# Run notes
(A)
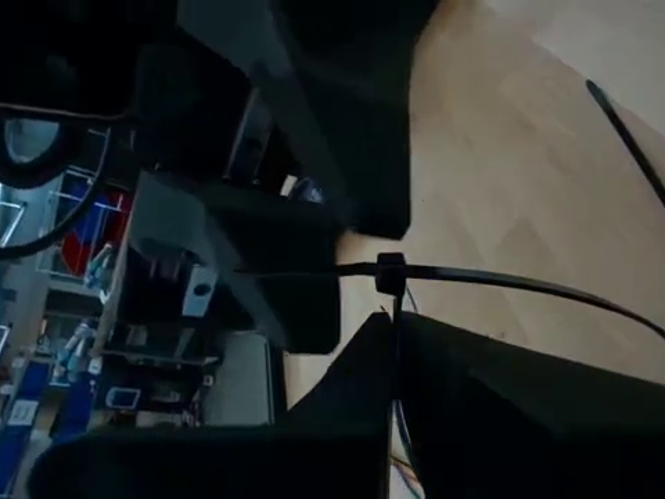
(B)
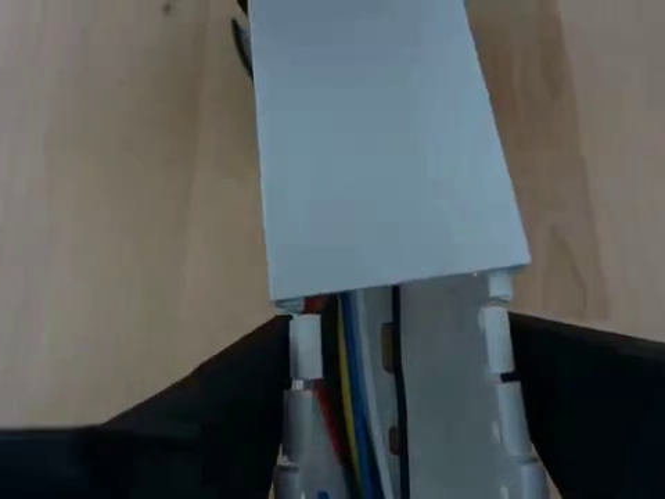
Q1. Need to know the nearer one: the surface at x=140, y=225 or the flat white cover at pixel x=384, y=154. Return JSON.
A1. {"value": "flat white cover at pixel x=384, y=154"}

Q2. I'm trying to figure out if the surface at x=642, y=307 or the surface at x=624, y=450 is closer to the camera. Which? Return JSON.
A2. {"value": "surface at x=624, y=450"}

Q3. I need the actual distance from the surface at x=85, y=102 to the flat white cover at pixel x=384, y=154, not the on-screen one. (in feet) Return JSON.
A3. {"value_ft": 0.4}

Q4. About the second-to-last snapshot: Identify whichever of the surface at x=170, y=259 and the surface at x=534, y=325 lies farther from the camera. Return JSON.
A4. {"value": "surface at x=534, y=325"}

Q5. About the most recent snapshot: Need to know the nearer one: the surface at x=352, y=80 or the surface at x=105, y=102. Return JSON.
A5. {"value": "surface at x=352, y=80"}

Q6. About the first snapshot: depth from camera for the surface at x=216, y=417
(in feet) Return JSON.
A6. {"value_ft": 11.4}

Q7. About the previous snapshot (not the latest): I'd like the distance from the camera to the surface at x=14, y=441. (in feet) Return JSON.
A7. {"value_ft": 13.9}

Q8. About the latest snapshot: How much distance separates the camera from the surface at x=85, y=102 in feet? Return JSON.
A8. {"value_ft": 0.5}

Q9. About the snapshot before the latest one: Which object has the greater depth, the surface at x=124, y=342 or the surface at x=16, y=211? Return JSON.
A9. {"value": "surface at x=16, y=211"}

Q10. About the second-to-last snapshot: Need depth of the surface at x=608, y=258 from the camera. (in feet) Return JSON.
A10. {"value_ft": 0.8}

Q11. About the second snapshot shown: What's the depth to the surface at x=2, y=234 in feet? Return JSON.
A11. {"value_ft": 0.5}

